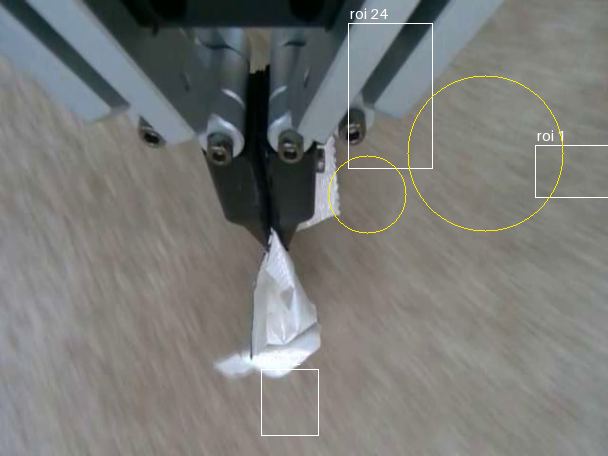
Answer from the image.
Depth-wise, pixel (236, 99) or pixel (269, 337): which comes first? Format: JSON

{"estimate": "pixel (236, 99)"}

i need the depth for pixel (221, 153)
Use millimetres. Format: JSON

{"estimate_mm": 96}

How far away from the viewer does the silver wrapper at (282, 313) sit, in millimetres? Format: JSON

{"estimate_mm": 130}

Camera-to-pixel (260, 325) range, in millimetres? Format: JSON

{"estimate_mm": 129}

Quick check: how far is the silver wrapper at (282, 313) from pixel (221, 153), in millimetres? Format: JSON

{"estimate_mm": 59}

